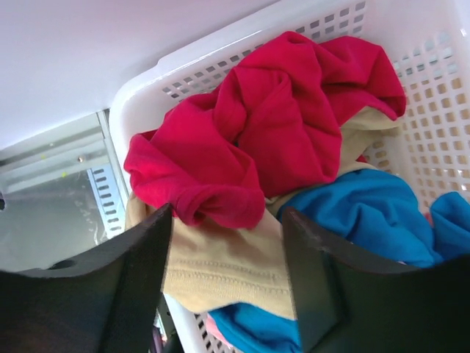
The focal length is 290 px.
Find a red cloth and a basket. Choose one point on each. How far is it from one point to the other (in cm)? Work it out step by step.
Red cloth: at (281, 106), depth: about 19.3 cm
Basket: at (421, 33), depth: about 19.5 cm
Difference in the image plane: about 10.9 cm
Depth difference = 19.5 - 19.3 = 0.2 cm
Total distance = sqrt(difference in the image plane^2 + depth difference^2) = sqrt(10.9^2 + 0.2^2) = 10.9 cm
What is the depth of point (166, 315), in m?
0.373
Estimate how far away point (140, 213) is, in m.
0.184
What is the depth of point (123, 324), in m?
0.086
